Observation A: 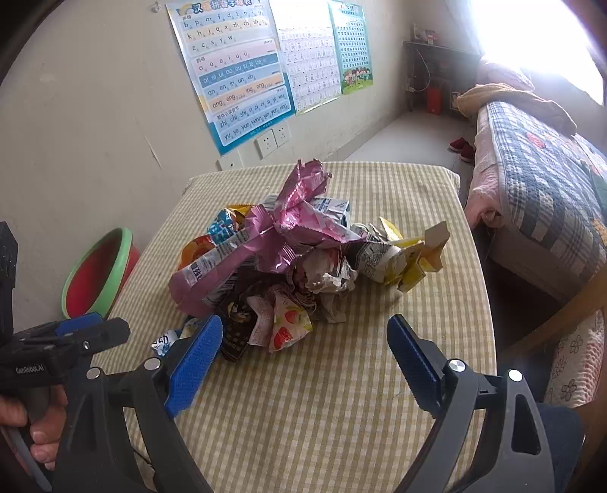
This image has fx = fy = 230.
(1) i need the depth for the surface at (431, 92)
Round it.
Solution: 152 cm
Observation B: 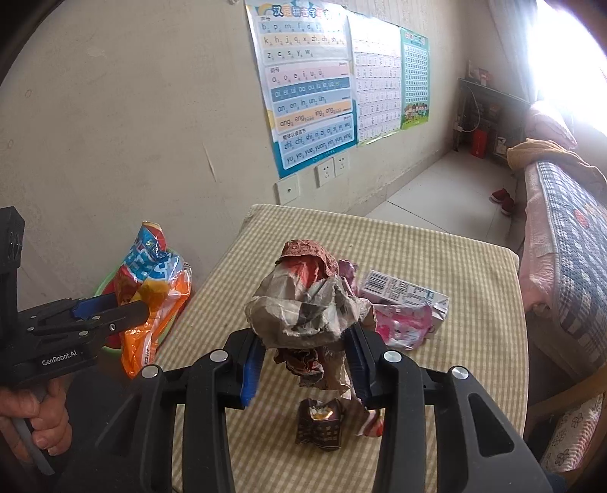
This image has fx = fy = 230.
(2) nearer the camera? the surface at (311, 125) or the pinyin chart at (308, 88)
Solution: the pinyin chart at (308, 88)
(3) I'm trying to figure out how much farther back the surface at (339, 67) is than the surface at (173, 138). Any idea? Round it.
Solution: 17 cm
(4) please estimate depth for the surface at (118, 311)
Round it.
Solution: 12 cm
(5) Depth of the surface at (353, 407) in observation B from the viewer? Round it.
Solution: 22 cm
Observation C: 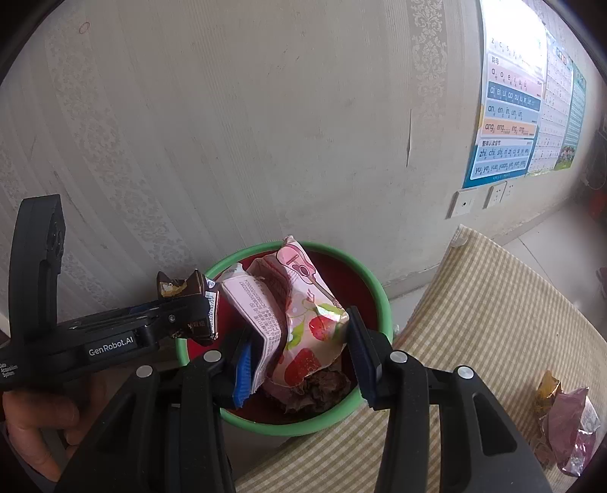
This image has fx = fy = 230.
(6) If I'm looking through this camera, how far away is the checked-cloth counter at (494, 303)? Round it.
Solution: 23 cm
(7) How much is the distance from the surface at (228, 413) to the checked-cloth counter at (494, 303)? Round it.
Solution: 34 cm
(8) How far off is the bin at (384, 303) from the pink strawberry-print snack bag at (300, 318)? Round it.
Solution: 15 cm
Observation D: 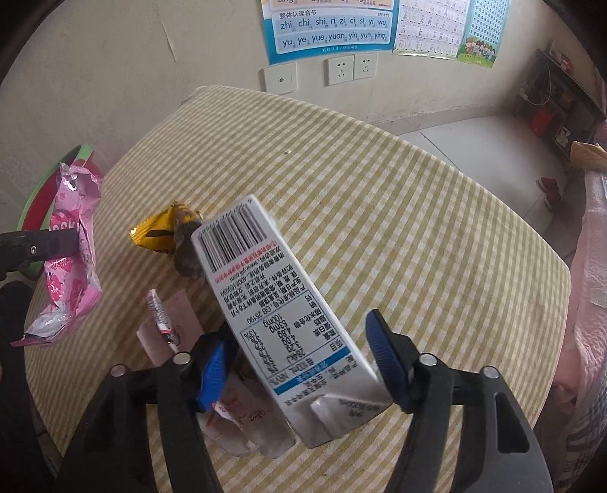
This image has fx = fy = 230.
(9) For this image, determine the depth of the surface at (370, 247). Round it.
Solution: 15 cm
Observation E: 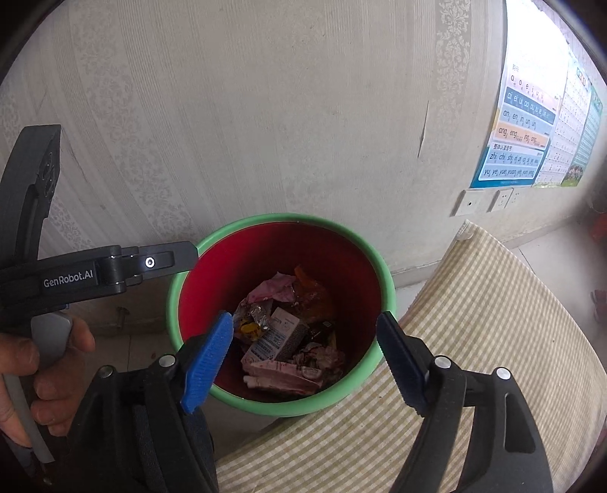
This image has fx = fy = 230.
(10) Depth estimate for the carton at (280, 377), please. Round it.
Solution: 28 cm
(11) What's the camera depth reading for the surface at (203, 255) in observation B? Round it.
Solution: 66 cm
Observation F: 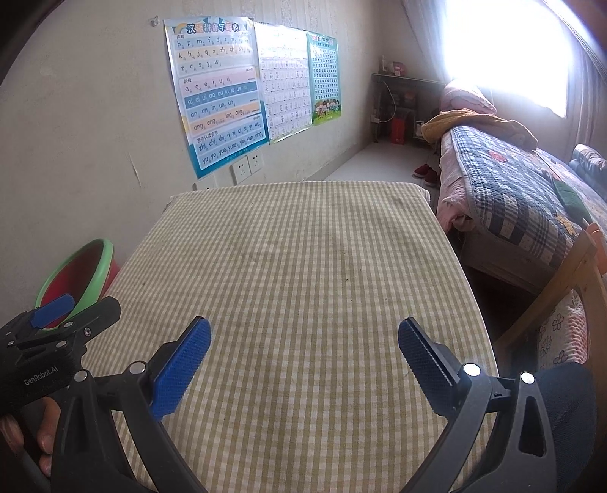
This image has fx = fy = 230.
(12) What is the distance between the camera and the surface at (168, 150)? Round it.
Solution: 57 cm
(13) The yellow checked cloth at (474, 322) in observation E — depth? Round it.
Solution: 22 cm
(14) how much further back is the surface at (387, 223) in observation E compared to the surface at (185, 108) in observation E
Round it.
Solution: 27 cm
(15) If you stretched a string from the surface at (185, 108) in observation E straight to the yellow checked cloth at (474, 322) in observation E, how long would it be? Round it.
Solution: 46 cm
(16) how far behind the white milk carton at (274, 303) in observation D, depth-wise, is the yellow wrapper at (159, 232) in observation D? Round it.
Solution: 4 cm
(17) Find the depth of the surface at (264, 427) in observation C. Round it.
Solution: 17 cm
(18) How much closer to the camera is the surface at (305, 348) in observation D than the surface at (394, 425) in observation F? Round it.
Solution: 7 cm
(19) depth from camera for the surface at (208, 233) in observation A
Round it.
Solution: 26 cm
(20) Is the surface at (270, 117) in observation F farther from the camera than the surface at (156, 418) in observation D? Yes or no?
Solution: yes
